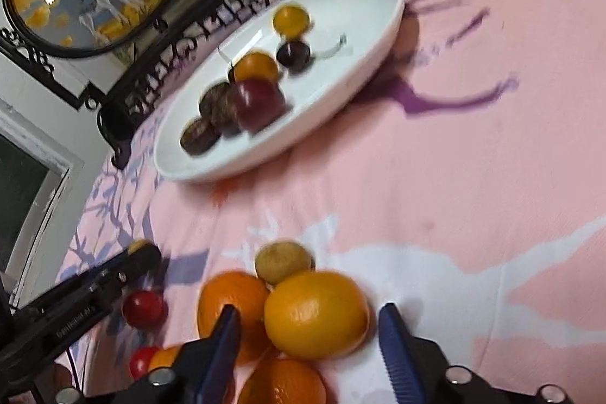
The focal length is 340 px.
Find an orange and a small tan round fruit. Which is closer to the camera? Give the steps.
Orange: pixel (283, 398), depth: about 10.9 cm
Small tan round fruit: pixel (283, 258), depth: about 15.0 cm
Comparison: 10.9 < 15.0
Closer: orange
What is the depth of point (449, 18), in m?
0.19
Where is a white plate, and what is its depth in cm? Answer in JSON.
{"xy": [359, 6], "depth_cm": 24.9}
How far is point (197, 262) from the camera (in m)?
0.22
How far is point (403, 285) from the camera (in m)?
0.13
